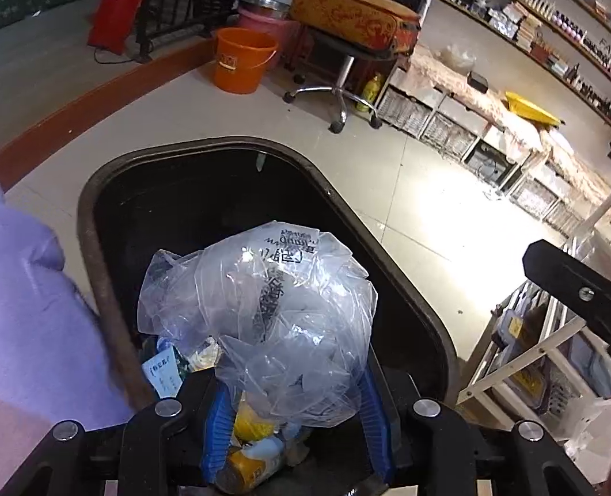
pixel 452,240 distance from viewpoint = 1.33 m
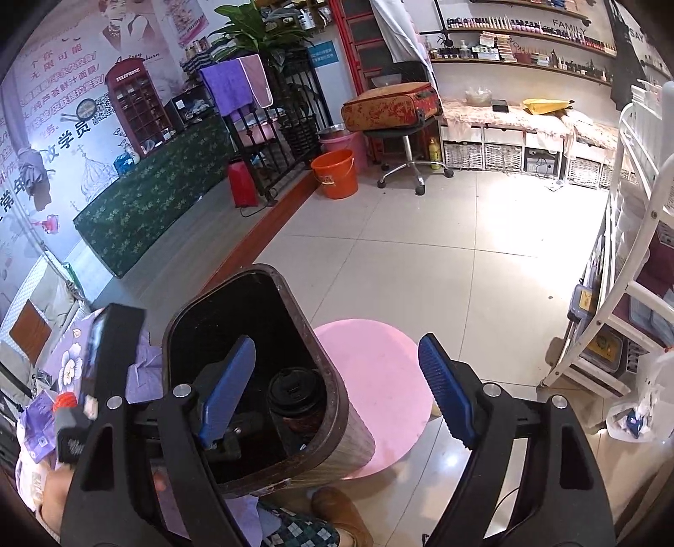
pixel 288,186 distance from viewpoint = 1.67 m
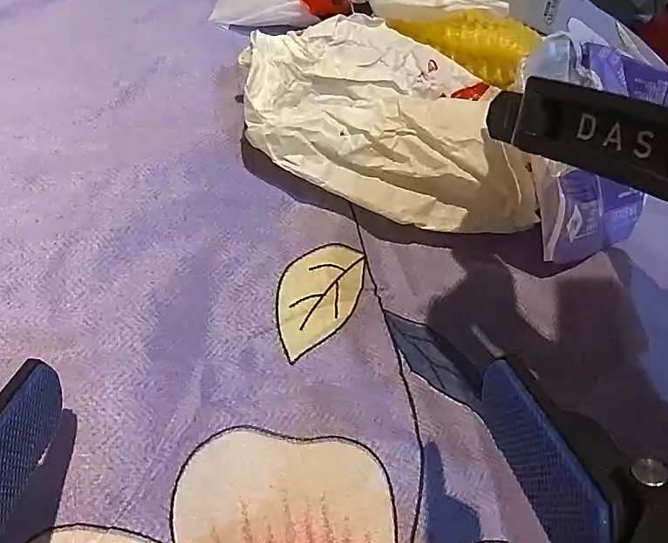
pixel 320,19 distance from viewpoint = 0.26 m
